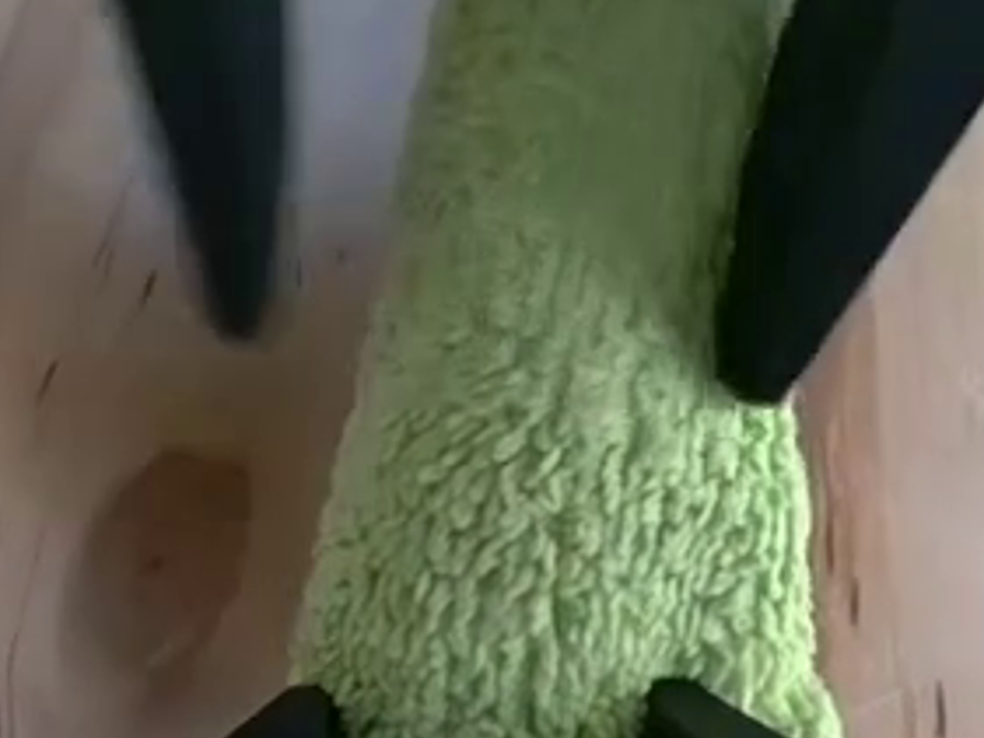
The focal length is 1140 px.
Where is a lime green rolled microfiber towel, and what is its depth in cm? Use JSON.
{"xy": [555, 571], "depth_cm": 10.1}
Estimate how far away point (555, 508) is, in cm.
10.2
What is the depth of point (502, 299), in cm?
10.9
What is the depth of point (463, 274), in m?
0.111
